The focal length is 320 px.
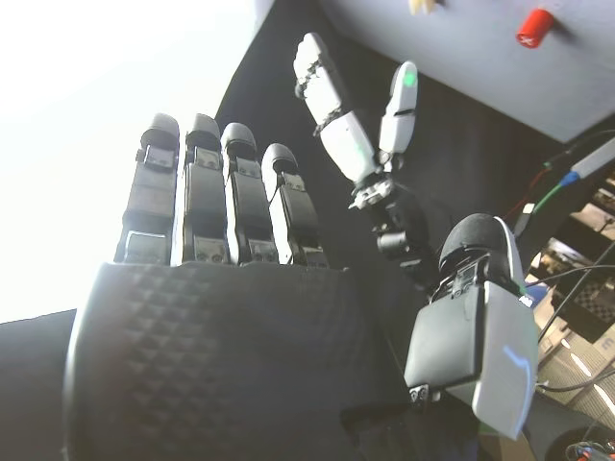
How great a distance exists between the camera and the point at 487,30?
46.3cm

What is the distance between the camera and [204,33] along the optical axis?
58.2 cm

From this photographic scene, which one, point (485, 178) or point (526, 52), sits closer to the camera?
point (526, 52)

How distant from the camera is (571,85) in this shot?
1.558 feet

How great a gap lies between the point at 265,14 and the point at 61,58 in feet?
1.219

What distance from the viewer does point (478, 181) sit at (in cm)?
72.8

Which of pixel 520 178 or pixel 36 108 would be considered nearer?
pixel 36 108

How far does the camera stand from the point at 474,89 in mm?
671

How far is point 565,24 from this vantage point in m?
0.368

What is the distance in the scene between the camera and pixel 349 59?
29.66 inches

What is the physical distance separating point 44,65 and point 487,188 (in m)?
0.860

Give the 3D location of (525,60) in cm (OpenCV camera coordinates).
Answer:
(32.2, -29.9, 48.2)

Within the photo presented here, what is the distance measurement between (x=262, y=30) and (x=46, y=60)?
37.4 centimetres

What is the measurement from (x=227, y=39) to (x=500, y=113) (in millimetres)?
596

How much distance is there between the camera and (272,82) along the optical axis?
0.692m

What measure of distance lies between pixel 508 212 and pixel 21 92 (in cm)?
93.8

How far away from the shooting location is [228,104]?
0.674 m

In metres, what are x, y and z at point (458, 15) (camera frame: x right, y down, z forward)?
(0.212, -0.357, 0.467)

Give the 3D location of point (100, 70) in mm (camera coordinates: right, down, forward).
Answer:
(-366, -308, 524)

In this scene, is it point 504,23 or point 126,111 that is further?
point 126,111

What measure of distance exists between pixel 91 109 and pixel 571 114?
0.847 m
